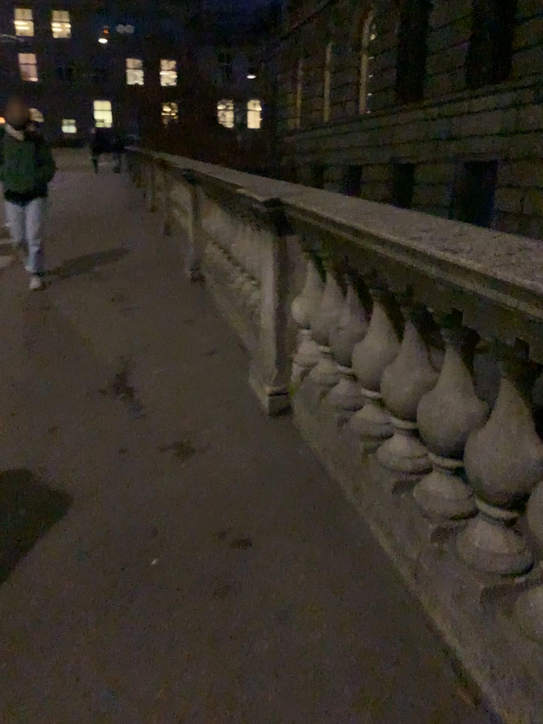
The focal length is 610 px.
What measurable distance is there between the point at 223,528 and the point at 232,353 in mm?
1787

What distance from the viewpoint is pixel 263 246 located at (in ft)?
9.50

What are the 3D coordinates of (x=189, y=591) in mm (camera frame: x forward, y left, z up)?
(1860, 248, -727)

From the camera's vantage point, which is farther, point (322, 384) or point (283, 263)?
point (283, 263)

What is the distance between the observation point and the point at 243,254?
4309 millimetres

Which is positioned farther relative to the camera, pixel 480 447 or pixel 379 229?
pixel 379 229

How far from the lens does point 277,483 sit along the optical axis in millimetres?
2438

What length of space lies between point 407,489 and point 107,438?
4.87ft

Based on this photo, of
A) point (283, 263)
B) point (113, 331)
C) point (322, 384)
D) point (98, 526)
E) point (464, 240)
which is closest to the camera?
point (464, 240)

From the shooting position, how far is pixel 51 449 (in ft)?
8.97

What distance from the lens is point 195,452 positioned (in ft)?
8.81

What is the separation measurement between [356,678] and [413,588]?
0.35 m

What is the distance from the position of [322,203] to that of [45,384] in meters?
2.04

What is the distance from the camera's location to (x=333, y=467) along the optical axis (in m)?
2.40

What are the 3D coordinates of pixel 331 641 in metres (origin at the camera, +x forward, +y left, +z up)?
(1.65, -0.17, -0.79)

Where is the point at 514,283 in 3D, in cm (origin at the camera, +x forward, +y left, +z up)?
(115, -46, 13)

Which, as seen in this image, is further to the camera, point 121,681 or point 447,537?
point 447,537

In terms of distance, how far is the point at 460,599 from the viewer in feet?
5.11

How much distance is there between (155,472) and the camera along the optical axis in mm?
2531

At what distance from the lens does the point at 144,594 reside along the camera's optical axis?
6.08 ft

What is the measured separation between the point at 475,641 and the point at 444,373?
2.22ft

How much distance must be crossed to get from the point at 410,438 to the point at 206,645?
0.85 meters

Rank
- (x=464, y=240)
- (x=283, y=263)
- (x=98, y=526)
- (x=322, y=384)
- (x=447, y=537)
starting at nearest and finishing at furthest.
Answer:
1. (x=464, y=240)
2. (x=447, y=537)
3. (x=98, y=526)
4. (x=322, y=384)
5. (x=283, y=263)
